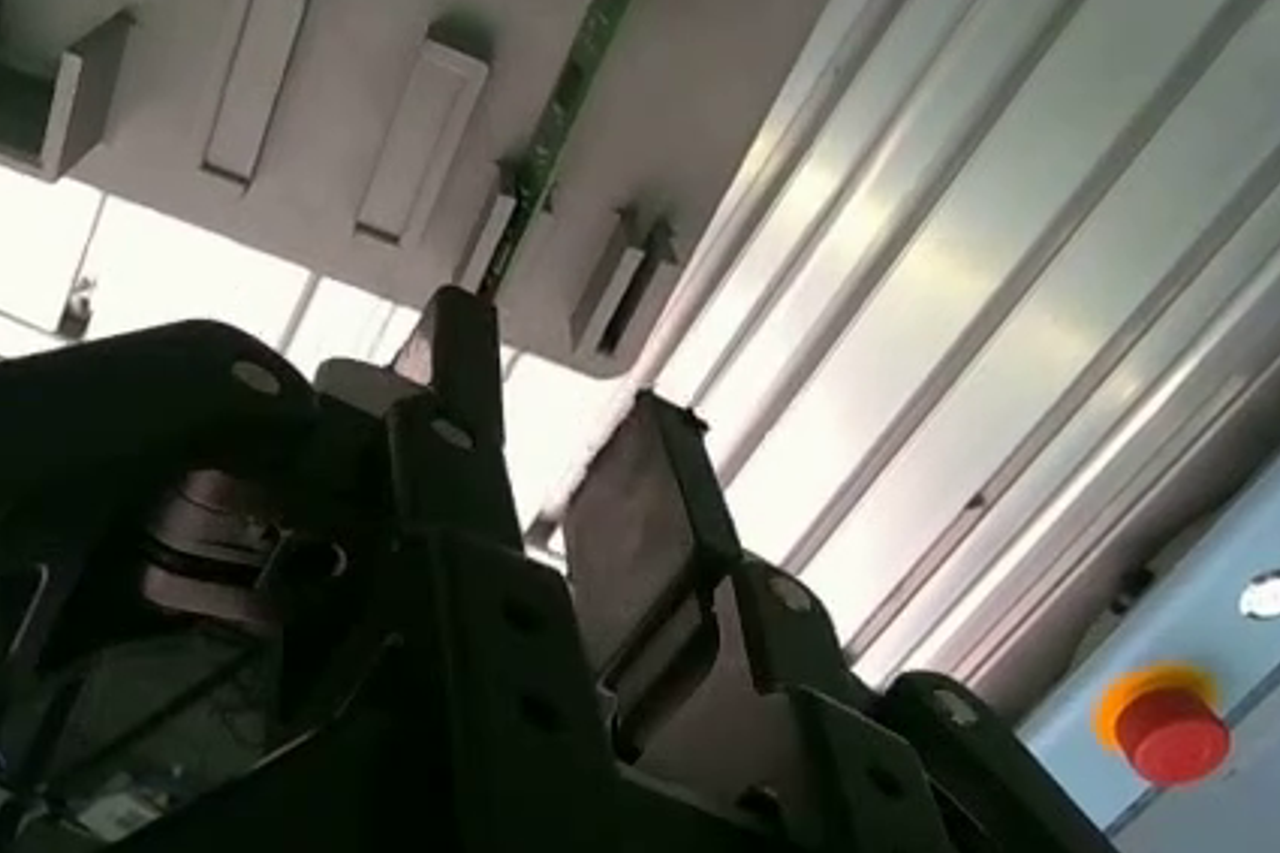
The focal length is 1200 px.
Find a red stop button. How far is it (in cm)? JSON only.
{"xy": [1170, 733], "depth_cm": 35.0}
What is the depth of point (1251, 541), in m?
0.338
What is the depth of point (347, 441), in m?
0.112
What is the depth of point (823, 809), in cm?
8.7
